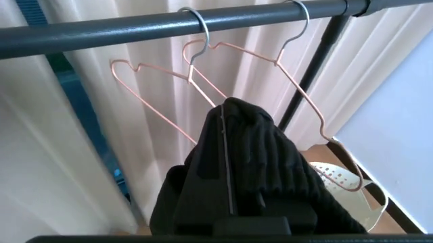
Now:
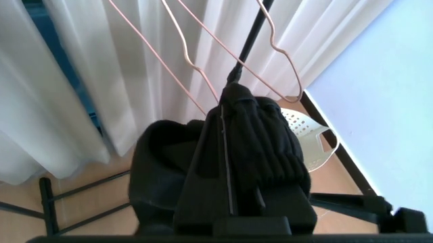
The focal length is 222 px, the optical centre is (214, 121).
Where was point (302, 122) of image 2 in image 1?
[339, 175]
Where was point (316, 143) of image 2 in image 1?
[360, 199]
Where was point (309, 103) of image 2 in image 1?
[340, 151]
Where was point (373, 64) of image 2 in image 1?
[407, 110]
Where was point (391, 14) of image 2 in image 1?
[416, 61]
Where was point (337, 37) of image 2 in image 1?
[362, 86]
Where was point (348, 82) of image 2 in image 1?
[382, 129]
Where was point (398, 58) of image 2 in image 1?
out of view
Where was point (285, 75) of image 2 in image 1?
[312, 126]
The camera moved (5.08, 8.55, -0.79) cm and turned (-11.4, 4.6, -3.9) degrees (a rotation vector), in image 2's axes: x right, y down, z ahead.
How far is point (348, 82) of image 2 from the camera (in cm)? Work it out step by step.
In image 1: (382, 129)
Lens distortion: small
Without the rotation = (382, 129) rotated by (11.4, -4.6, 3.9) degrees = (357, 96)
Disparity in y = 96 - 82 = 14 px
Pixels from centre = 96 - 121 = -25 px
Depth = (focal length * move down - pixels from centre * move ahead) / disparity = (222 * 8.55 - (-25) * (-0.79)) / 14 = (1898.1 - 19.75) / 14 = 1878.35 / 14 = 134.2 cm
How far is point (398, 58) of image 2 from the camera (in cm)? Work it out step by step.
In image 1: out of view, so can't triangulate
Estimated depth ≈ 109.1 cm
